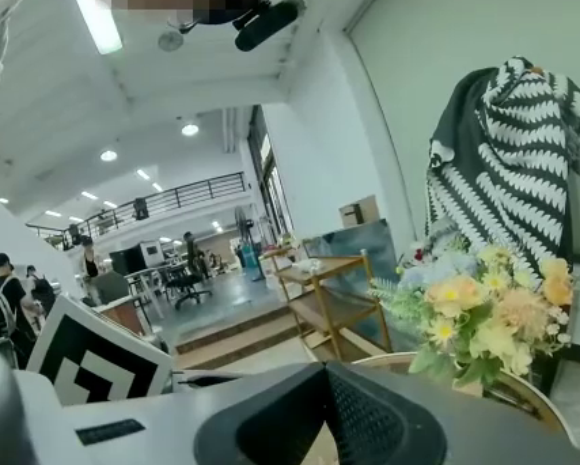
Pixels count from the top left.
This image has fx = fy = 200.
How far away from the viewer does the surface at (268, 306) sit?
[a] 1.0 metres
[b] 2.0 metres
b
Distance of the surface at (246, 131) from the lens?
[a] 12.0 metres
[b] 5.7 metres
b
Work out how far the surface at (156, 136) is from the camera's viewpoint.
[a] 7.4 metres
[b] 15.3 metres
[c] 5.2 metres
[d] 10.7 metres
c
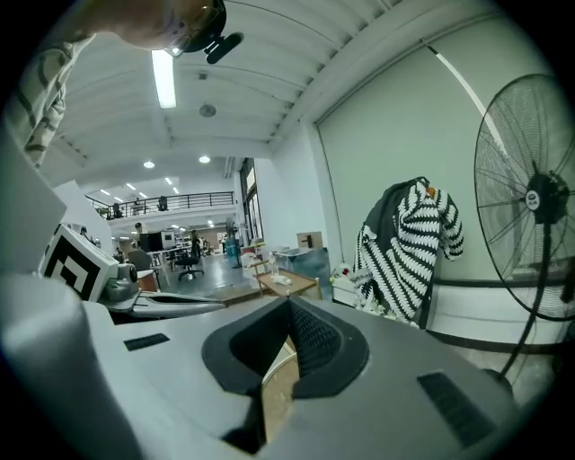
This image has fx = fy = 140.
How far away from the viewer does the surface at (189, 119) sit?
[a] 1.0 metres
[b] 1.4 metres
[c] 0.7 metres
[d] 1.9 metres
b
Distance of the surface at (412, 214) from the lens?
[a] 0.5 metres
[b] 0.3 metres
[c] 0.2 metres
a
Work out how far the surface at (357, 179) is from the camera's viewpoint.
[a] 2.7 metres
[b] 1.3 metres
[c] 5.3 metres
b
